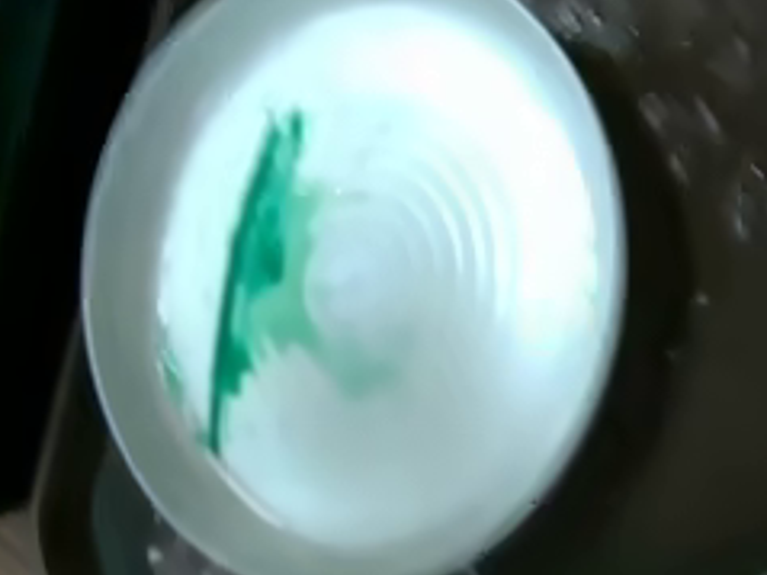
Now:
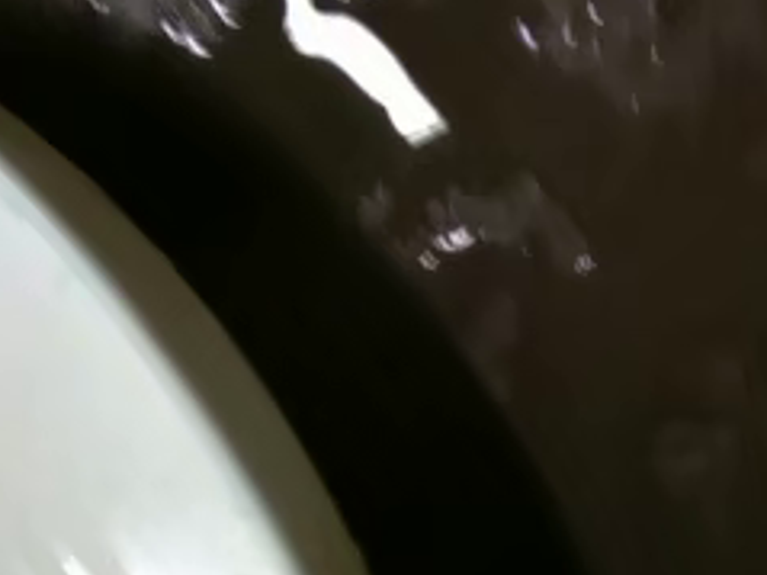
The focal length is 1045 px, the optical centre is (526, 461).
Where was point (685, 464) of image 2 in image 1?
[730, 204]
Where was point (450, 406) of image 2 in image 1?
[659, 178]
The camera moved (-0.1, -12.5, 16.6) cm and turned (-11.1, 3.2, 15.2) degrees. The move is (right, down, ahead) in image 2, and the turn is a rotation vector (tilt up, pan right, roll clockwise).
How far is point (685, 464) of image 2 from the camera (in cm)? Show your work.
Same point in image 1: (730, 204)
Lens distortion: small
Corrected for the turn = (730, 204) rotated by (11.1, -3.2, -15.2) degrees = (576, -60)
Shift in y = -60 - 464 = -524 px
Pixels from centre = -60 - 461 = -521 px
Depth = (focal length * move down - pixels from centre * move ahead) / shift = (1045 * (-12.5) - (-521) * 16.6) / (-524) = (-13062.5 - (-8648.6)) / (-524) = -4413.9 / (-524) = 8.4 cm
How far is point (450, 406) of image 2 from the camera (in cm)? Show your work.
Same point in image 1: (659, 178)
Lens distortion: small
Corrected for the turn = (659, 178) rotated by (11.1, -3.2, -15.2) degrees = (496, -70)
Shift in y = -70 - 406 = -476 px
Pixels from centre = -70 - 461 = -531 px
Depth = (focal length * move down - pixels from centre * move ahead) / shift = (1045 * (-12.5) - (-531) * 16.6) / (-476) = (-13062.5 - (-8814.6)) / (-476) = -4247.9 / (-476) = 8.9 cm
